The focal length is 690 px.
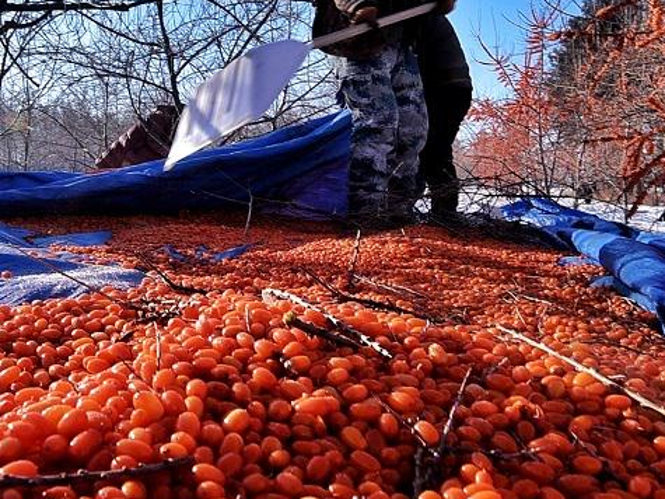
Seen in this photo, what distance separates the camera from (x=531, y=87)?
29.9 ft

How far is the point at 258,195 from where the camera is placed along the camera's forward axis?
16.7 ft

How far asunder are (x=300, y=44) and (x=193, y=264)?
176 centimetres

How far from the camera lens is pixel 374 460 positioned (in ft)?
4.22

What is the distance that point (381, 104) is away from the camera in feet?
15.8

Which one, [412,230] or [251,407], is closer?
[251,407]

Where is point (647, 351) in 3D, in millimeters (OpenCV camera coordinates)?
(1011, 323, 2184)

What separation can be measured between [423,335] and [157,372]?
682mm

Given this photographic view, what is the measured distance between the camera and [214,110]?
1507mm

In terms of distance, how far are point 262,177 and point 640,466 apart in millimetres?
4009

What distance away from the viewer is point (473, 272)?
3.22 m

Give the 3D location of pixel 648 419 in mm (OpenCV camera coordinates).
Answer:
(684, 366, 1475)

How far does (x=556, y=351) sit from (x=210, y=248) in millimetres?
2293

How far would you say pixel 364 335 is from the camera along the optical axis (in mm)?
1670

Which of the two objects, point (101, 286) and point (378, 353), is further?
point (101, 286)

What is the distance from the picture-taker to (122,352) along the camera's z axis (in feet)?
5.42

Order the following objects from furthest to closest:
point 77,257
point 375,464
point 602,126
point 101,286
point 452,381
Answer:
1. point 602,126
2. point 77,257
3. point 101,286
4. point 452,381
5. point 375,464

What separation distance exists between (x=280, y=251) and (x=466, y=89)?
2.71m

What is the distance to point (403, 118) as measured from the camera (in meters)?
5.07

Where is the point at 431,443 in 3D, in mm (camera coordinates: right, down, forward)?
(196, 377, 1344)

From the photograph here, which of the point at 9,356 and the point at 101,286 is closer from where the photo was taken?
the point at 9,356

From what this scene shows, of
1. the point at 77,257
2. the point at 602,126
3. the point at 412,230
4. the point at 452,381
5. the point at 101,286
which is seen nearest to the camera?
the point at 452,381

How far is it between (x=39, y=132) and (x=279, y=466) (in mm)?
28174
